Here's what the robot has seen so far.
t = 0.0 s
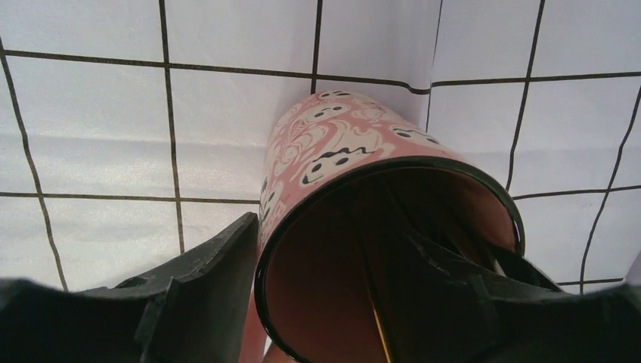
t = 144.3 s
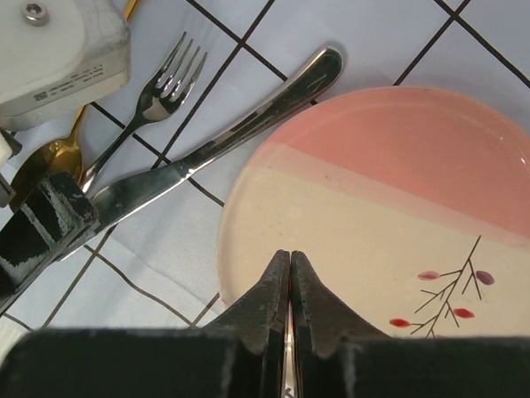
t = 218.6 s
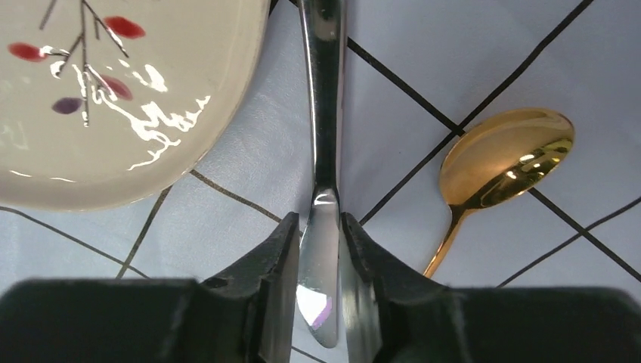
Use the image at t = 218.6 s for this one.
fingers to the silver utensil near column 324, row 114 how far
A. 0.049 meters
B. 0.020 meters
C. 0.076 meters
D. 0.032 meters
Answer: A.
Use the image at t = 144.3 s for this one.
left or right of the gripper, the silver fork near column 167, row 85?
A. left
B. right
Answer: A.
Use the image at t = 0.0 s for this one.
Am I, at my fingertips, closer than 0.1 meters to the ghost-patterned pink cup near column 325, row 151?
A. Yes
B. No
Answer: A.
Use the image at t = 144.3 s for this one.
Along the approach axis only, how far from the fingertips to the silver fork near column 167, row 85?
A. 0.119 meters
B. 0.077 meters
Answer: A.
